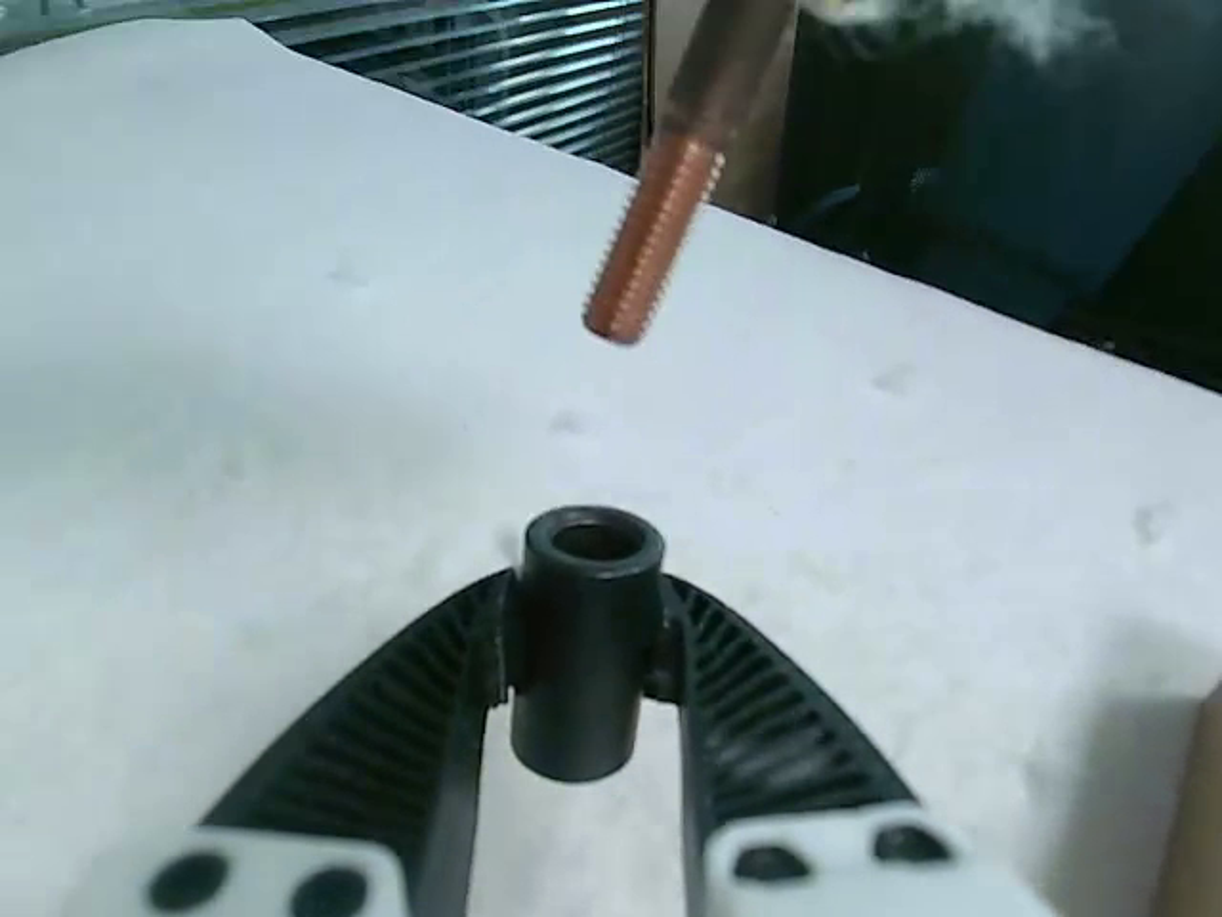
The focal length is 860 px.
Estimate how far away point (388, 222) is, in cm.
43.9
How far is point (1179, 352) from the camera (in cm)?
58.0
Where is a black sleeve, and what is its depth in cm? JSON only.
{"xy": [583, 639], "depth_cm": 11.9}
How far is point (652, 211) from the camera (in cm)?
10.3
